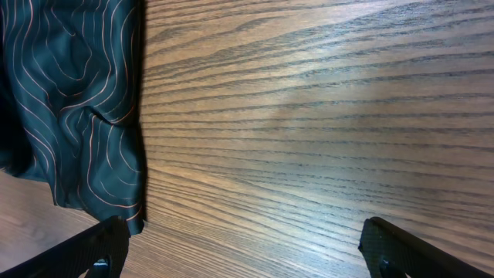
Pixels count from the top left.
Could you tell me how far to the left or right the jersey at pixel column 70, row 101 is from the fingers?
=> left by 17.9 centimetres
Advance the TCP 30 centimetres along its approach direction: would it remain short of the jersey at pixel column 70, row 101? Return a boolean.
=> false
